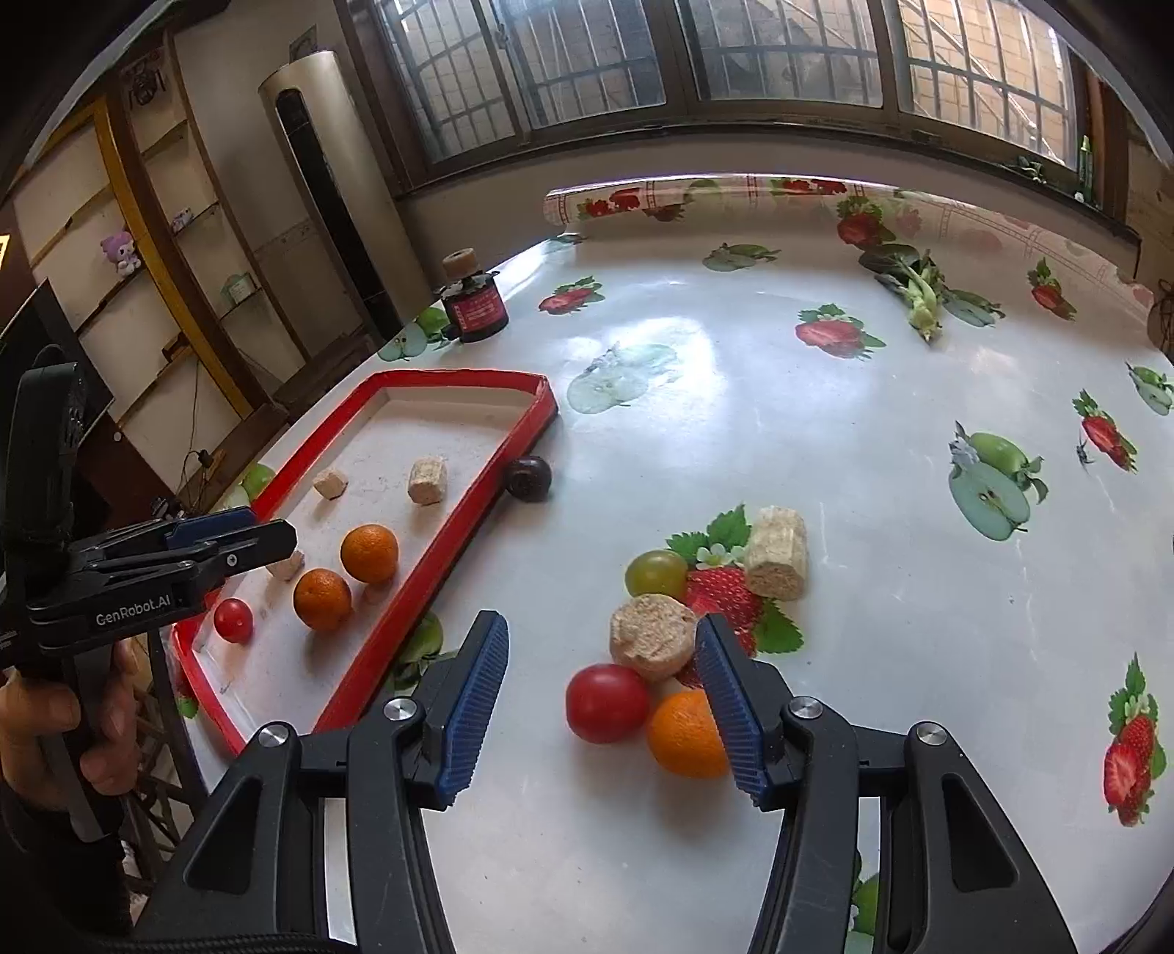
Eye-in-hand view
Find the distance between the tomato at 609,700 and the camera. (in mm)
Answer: 155 millimeters.
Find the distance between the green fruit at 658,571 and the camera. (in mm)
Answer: 190 millimeters.
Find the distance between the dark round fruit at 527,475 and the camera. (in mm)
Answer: 250 millimeters.
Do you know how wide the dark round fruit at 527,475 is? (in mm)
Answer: 26 millimeters.
